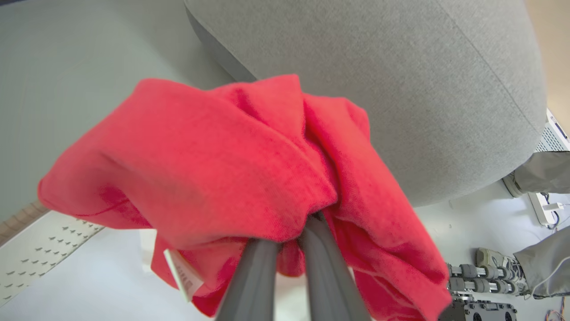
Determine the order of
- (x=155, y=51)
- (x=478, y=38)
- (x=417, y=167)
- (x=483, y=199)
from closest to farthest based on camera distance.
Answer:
1. (x=478, y=38)
2. (x=417, y=167)
3. (x=155, y=51)
4. (x=483, y=199)

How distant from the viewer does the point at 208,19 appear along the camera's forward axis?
1.055 feet

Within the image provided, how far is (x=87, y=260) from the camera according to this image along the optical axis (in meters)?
0.222

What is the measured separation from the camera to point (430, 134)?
262 millimetres

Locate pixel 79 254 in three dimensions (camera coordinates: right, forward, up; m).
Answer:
(-0.221, 0.220, -0.090)

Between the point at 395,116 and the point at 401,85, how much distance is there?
0.038 metres

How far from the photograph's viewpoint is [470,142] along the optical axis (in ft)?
0.822

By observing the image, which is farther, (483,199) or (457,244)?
(483,199)

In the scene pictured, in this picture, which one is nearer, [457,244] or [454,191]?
[454,191]

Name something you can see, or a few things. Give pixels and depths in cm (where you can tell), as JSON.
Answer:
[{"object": "red cloth", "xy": [222, 165]}, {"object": "grey seat", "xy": [401, 67], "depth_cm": 23.7}]

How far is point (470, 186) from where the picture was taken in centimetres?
29.3

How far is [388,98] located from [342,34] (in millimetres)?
92

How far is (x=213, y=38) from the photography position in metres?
0.341

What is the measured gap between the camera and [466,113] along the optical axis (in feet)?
0.774

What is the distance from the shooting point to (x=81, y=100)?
317 millimetres

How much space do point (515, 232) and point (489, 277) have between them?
711mm

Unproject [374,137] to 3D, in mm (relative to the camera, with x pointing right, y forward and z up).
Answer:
(123, 300, 46)

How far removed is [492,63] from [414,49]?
0.084 meters
